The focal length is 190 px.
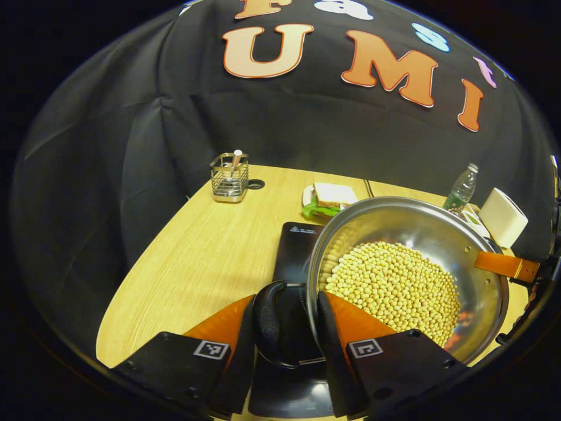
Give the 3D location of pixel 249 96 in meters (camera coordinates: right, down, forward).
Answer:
(-0.113, -0.451, 0.535)

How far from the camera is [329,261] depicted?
0.602 ft

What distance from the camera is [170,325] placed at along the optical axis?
18.1cm

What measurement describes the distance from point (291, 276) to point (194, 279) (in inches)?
6.31

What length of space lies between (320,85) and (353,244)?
56.8 cm

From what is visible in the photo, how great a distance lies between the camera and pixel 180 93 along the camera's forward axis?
49.2cm

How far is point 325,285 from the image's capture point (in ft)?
0.553

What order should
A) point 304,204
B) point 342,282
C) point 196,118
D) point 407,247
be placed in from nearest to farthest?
point 342,282, point 407,247, point 304,204, point 196,118

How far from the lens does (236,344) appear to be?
0.067 m

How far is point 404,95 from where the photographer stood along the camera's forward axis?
0.386 meters

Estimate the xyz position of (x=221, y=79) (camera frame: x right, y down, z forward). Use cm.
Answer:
(-22.0, -53.8, 49.4)

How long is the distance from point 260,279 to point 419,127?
0.676 m

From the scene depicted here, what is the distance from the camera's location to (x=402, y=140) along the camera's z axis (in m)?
0.490

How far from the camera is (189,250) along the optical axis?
0.316m

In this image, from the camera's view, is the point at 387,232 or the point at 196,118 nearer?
the point at 387,232

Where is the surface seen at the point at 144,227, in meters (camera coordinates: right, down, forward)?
(-0.520, 0.073, 0.575)

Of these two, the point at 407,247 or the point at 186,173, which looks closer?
the point at 407,247

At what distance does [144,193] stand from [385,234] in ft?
2.355

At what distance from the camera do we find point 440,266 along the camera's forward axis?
0.185m

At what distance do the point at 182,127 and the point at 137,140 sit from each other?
0.194 metres

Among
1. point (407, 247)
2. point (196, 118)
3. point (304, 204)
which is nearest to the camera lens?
point (407, 247)

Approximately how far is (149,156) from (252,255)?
0.550m

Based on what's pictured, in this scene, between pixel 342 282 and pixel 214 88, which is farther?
pixel 214 88
